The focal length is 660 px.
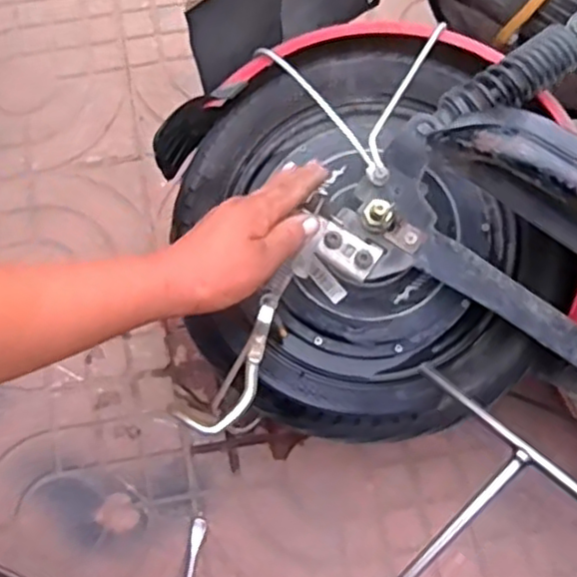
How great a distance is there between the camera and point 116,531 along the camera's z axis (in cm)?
69.3

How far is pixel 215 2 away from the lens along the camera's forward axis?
60.3 cm

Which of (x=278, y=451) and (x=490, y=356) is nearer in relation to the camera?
(x=490, y=356)

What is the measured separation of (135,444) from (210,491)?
102 millimetres

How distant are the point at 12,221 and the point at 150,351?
25.2cm

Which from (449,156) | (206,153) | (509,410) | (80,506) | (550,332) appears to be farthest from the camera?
(509,410)

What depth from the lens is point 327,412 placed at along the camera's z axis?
0.588 m

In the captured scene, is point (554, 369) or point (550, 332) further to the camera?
point (554, 369)

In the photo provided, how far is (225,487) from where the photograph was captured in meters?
0.724

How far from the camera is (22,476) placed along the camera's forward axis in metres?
0.712

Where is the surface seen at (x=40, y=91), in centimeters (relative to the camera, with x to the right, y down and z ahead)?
(-34.4, -27.0, 92.1)

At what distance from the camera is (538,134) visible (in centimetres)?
46.3

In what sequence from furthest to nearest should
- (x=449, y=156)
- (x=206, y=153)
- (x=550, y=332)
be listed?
(x=206, y=153) > (x=550, y=332) > (x=449, y=156)

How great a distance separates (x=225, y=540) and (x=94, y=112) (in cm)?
59.2

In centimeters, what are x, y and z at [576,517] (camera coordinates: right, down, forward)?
(31.4, 25.2, 72.9)

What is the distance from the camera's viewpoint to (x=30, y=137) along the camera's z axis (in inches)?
35.07

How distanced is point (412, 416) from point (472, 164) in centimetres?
22.0

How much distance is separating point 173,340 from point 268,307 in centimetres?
29.2

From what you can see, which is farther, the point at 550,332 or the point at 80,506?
the point at 80,506

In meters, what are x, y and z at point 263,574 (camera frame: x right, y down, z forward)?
(-0.027, 0.309, 0.685)

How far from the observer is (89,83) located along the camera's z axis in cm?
93.3

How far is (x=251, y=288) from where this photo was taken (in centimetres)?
49.1

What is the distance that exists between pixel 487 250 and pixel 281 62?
0.259 metres
